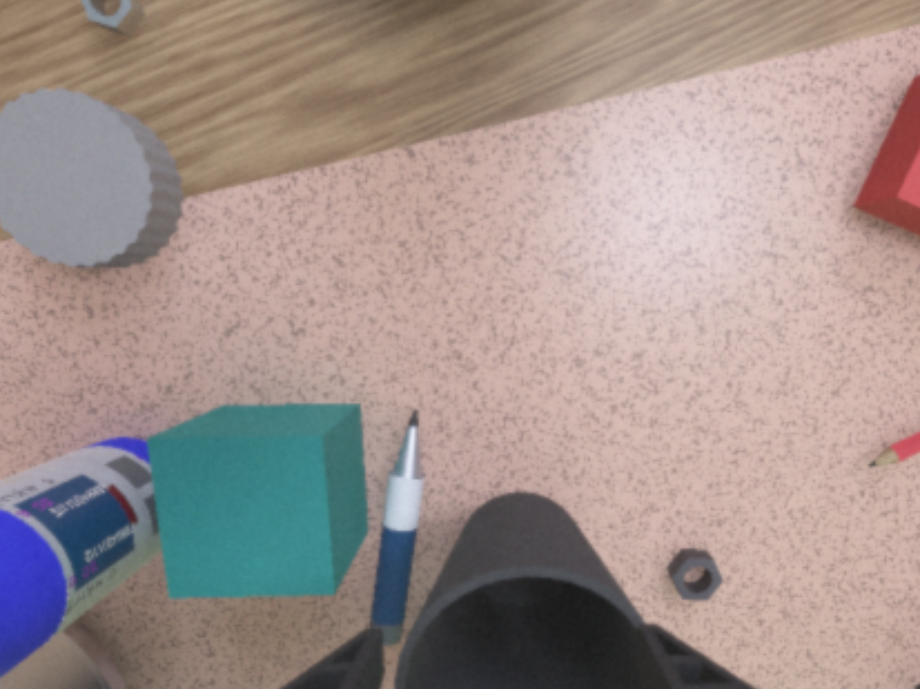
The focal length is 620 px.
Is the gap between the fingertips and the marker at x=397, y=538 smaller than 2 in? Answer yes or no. No.
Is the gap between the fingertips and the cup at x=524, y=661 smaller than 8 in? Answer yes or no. Yes.
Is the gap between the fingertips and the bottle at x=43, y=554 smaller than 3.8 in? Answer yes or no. No.
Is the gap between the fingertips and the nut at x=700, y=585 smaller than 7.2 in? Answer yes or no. Yes.
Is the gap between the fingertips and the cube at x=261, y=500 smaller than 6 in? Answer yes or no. Yes.
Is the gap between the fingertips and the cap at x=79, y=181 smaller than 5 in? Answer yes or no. No.
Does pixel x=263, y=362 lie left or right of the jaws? Looks like left.
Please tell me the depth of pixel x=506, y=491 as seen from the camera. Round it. Pixel x=506, y=491 sits about 10 in away.
